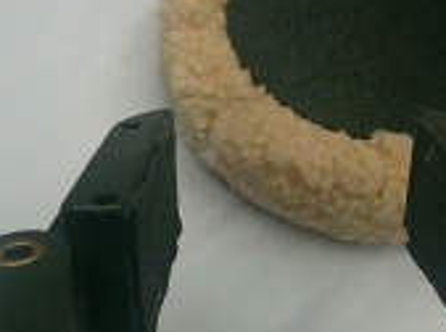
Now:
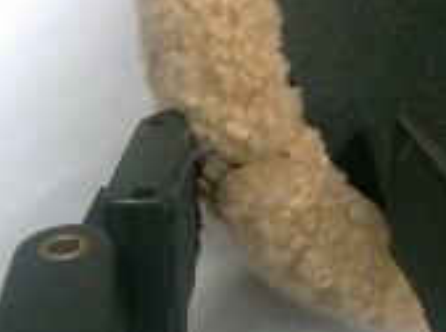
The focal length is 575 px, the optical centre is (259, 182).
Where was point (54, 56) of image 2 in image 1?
[133, 71]
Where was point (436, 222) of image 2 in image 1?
on the gripper
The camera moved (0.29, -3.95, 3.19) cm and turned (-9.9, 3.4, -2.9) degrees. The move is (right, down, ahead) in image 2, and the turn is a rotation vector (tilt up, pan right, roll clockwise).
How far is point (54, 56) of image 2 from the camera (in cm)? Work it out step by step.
Same point in image 1: (133, 71)
Lens distortion: small
Without the rotation = (133, 71) rotated by (9.9, -3.4, 2.9) degrees = (98, -47)
Parallax in y = -47 − 56 = -103 px
Pixels from centre = -47 − 182 = -229 px
Depth = (focal length × move down − pixels from centre × move ahead) / parallax = (575 × (-3.95) − (-229) × 3.19) / (-103) = (-2271.25 − (-730.51)) / (-103) = -1540.74 / (-103) = 15.0 cm
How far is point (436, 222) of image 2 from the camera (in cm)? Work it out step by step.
Same point in image 1: it moves with the camera, so can't triangulate
Depth by eye ≈ 9.0 cm
